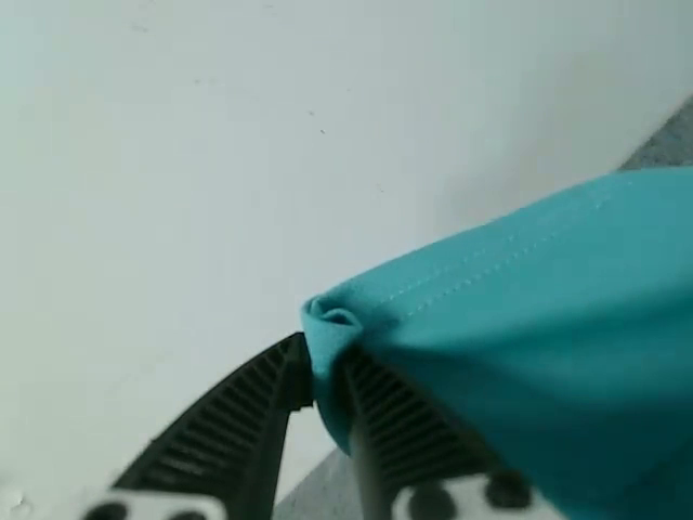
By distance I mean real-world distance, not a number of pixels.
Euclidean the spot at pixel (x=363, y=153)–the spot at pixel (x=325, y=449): 18.7 centimetres
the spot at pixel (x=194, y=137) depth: 26.5 centimetres
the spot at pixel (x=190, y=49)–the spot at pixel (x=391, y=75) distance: 10.5 centimetres
